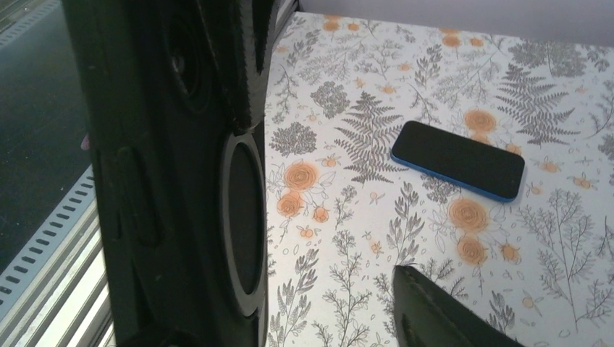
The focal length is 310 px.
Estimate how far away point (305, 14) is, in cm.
57.5
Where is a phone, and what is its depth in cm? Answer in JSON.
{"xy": [474, 165], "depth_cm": 36.7}
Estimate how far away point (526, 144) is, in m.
0.39
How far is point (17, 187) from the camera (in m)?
0.40
